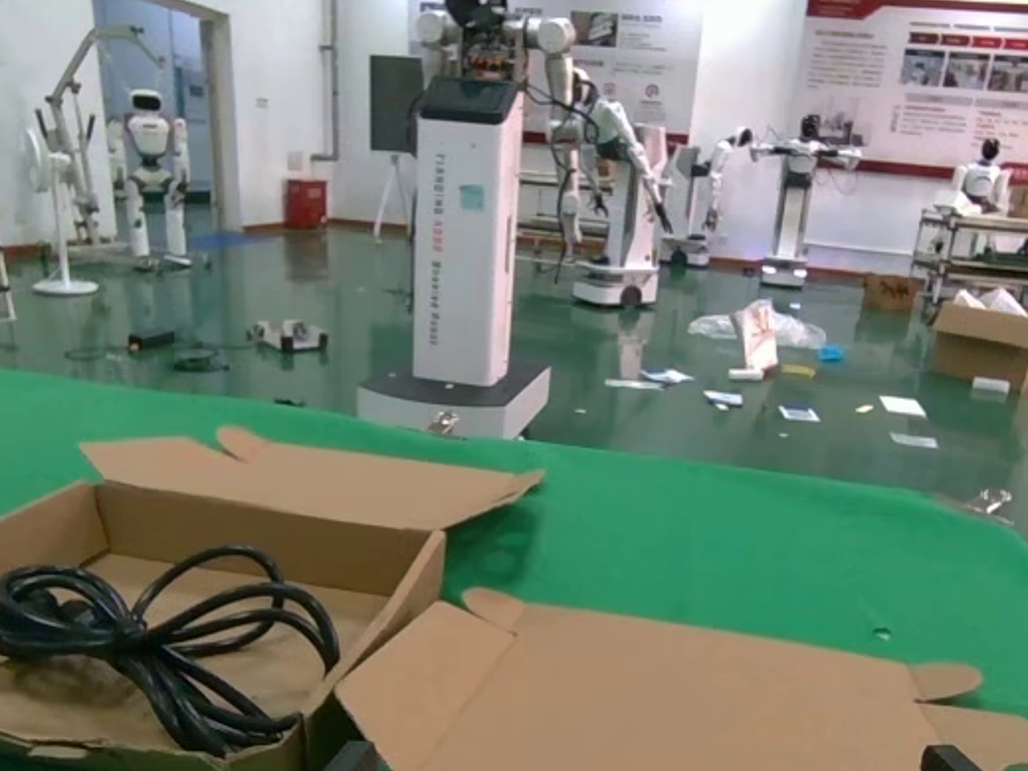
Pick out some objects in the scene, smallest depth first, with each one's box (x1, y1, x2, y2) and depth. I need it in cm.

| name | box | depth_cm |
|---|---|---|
| white standing fan | [24, 129, 99, 295] | 479.3 |
| clear plastic bag | [687, 299, 828, 351] | 480.6 |
| white humanoid robot | [107, 89, 192, 268] | 523.5 |
| white humanoid robot | [572, 93, 671, 307] | 529.2 |
| white humanoid robot | [953, 137, 1010, 214] | 593.5 |
| white humanoid robot | [751, 115, 862, 289] | 670.6 |
| red box | [285, 178, 329, 230] | 671.5 |
| white humanoid robot | [662, 127, 753, 270] | 684.3 |

